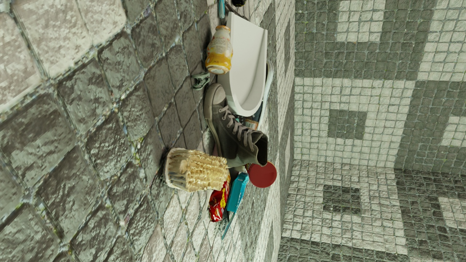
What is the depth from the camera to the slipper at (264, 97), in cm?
117.8
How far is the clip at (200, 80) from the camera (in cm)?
73.6
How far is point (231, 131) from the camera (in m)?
0.779
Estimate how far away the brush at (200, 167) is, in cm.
71.5
